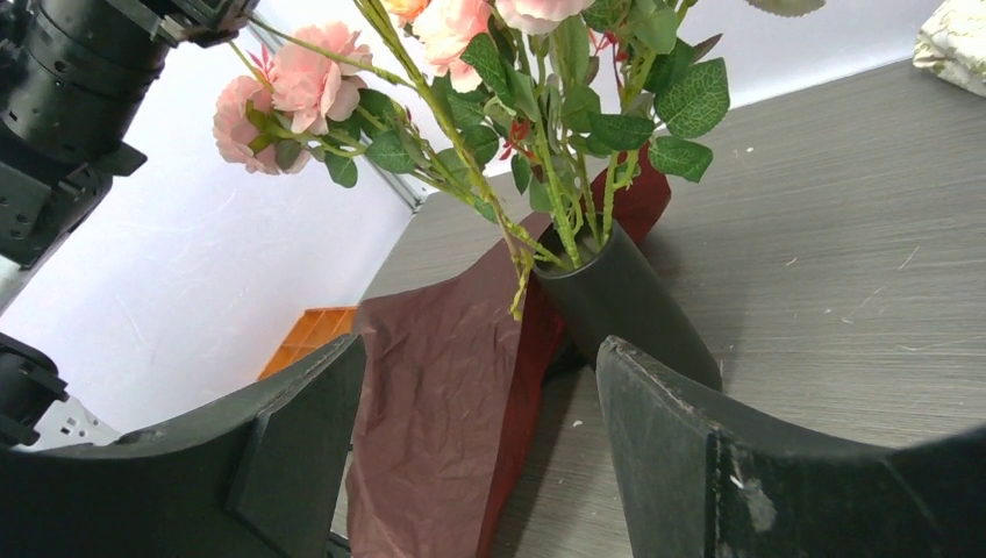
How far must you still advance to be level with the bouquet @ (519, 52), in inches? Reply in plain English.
Ignoring sideways offset, the bouquet is ahead of the fingertips along the gripper's axis by 6.4in.
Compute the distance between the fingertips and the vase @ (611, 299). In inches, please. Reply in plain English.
The distance separating the vase @ (611, 299) from the fingertips is 9.0in.
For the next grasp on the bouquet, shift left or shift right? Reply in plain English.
With respect to the fingers, the bouquet is located on the right.
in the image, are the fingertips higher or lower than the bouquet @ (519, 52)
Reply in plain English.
The fingertips are lower in the image.
